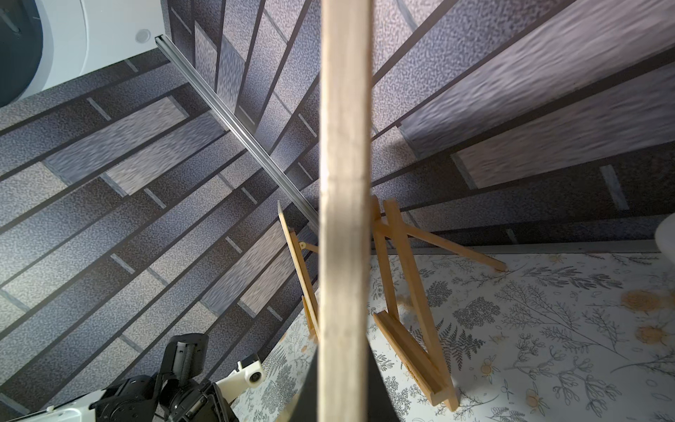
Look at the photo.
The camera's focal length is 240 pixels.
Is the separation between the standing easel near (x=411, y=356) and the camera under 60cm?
Yes
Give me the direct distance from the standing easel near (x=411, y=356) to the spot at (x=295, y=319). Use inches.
22.1in
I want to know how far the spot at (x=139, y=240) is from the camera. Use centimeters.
68.5cm
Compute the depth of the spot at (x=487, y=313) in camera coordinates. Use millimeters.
381mm
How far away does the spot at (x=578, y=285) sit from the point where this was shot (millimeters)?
322mm
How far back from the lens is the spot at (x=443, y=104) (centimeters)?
38.9cm
